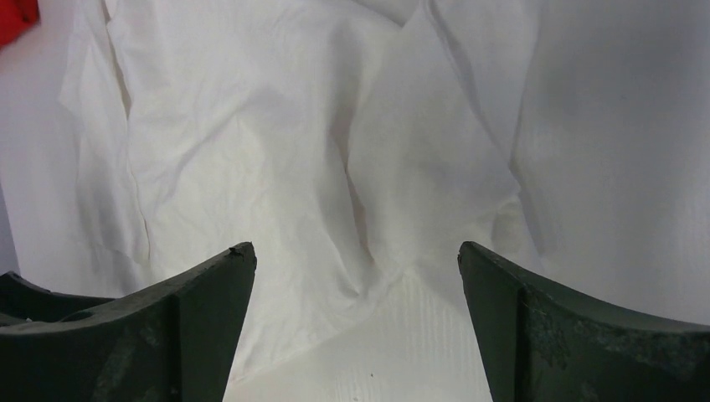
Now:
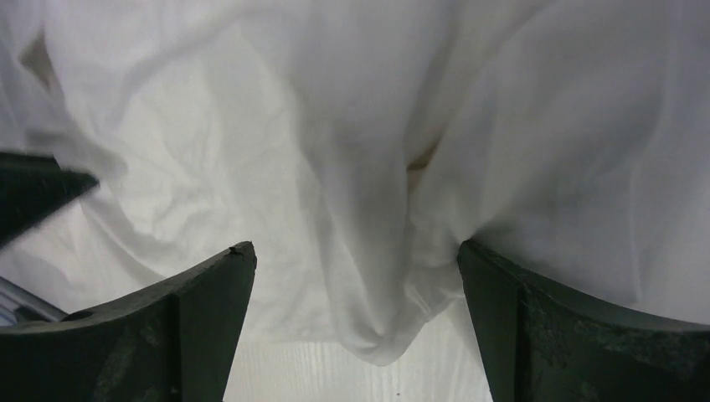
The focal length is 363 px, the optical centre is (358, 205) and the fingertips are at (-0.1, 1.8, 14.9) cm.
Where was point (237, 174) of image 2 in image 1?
[246, 213]
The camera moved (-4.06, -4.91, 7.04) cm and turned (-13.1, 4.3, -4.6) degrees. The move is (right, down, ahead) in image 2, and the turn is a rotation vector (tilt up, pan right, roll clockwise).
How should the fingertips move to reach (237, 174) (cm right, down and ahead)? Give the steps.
Match in image 1: (246, 213)
Lens distortion: small
Corrected for the turn = (246, 213) rotated by (13.1, -4.3, 4.6) degrees = (215, 117)
Shift in y = 117 - 174 = -57 px
Pixels from centre = 117 - 205 = -88 px
Depth = (focal length * move down - pixels from centre * move ahead) / shift = (363 * (-4.91) - (-88) * 7.04) / (-57) = (-1782.33 - (-619.52)) / (-57) = -1162.81 / (-57) = 20.4 cm
Right of the camera = (x - centre x) * depth / focal length = (237 - 358) * 20.4 / 363 = -6.8 cm
Down from the camera = (y - centre y) * depth / focal length = (174 - 205) * 20.4 / 363 = -1.7 cm
From the fingertips = (right, down, depth) - fingertips = (-6.8, -1.7, 20.4) - (-0.1, 1.8, 14.9) = (-6.7, -3.5, 5.5) cm
Would the fingertips close on that exact spot? no
